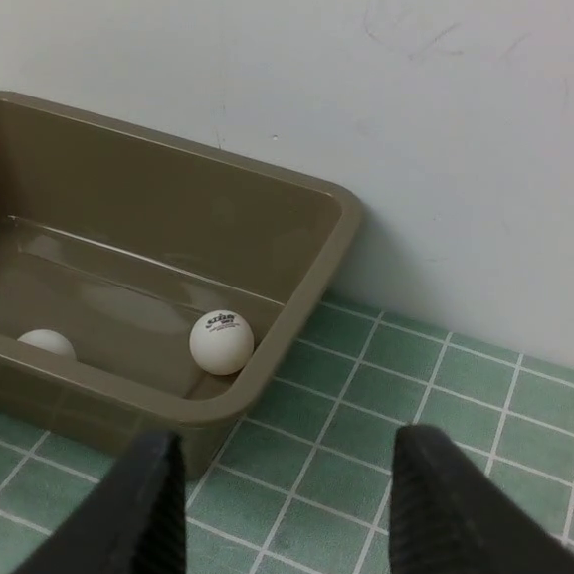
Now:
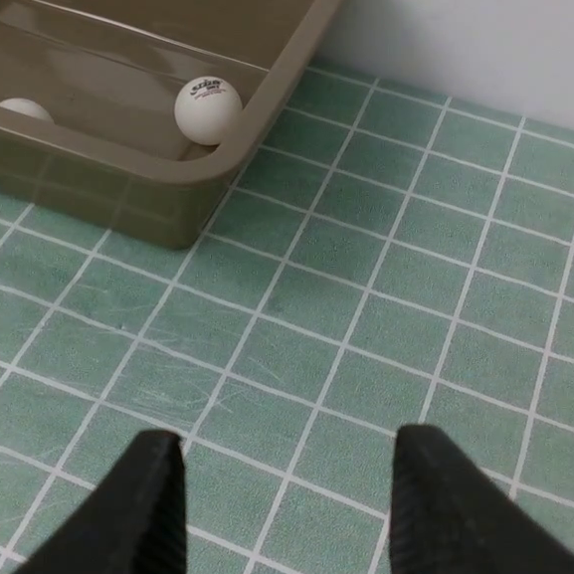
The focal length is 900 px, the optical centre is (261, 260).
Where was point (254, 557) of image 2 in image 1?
out of view
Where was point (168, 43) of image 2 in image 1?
[187, 275]
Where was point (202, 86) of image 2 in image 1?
[217, 320]
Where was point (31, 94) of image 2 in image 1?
[54, 323]
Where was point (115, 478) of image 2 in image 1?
on the gripper
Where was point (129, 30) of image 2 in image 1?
[149, 262]
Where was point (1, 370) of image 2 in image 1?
out of view
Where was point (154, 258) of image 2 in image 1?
hidden
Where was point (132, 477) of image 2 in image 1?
on the gripper
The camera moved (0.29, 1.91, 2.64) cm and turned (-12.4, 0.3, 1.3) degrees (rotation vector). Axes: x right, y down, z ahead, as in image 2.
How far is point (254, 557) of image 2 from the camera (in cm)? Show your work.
Match in image 1: out of view, so can't triangulate
Estimated depth ≈ 38.2 cm
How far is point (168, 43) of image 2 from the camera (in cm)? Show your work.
Match in image 1: (187, 275)
Lens distortion: small
With the camera's turn undone = (187, 275) rotated by (12.4, -0.3, -1.3) degrees = (179, 80)
Shift in y = 80 - 43 = 37 px
Pixels from centre = 80 - 260 = -180 px
Depth = (focal length * move down - pixels from centre * move ahead) / shift = (900 * 1.91 - (-180) * 2.64) / 37 = (1719 - (-475.2)) / 37 = 2194.2 / 37 = 59.3 cm
